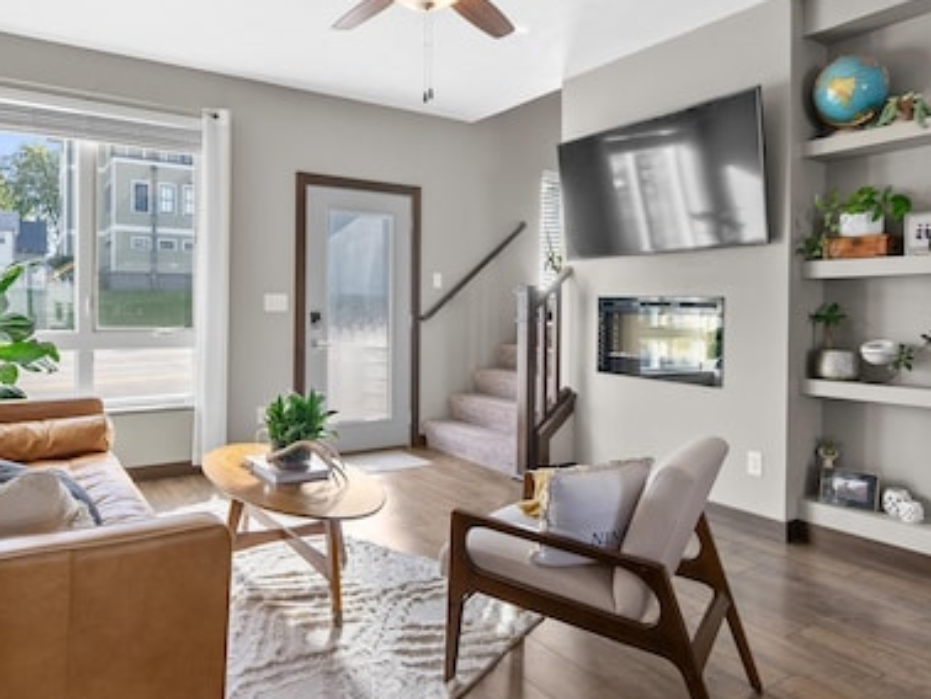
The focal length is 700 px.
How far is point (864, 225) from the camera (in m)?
3.354
